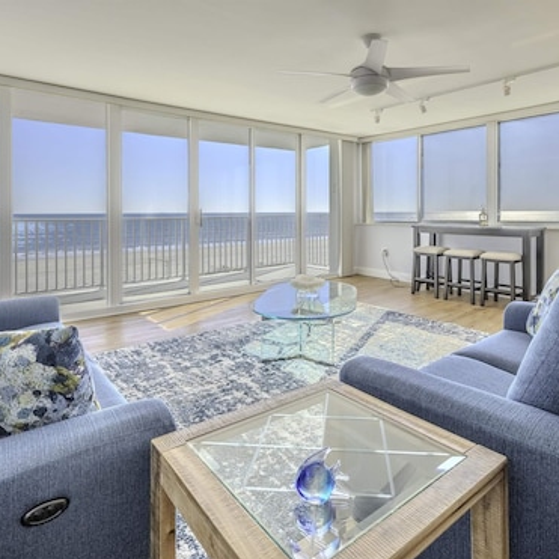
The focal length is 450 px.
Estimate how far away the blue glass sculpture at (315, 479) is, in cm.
92.1
